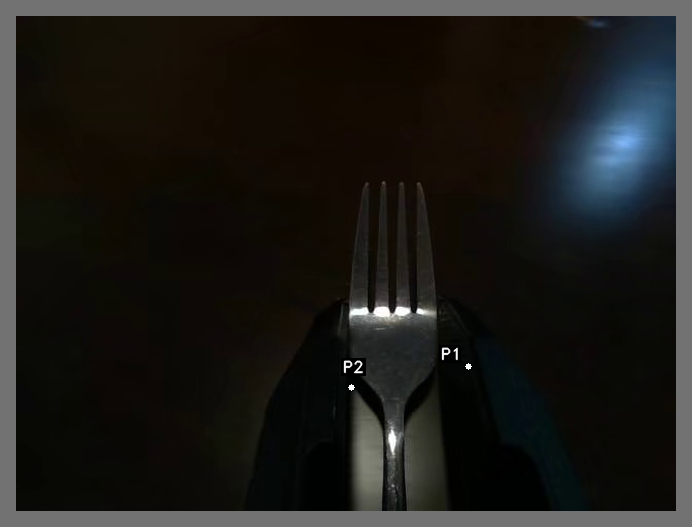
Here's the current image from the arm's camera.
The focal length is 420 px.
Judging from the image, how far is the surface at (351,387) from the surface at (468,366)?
3.0 centimeters
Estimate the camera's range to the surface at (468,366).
8.0 centimeters
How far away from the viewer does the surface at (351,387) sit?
9.8 centimeters
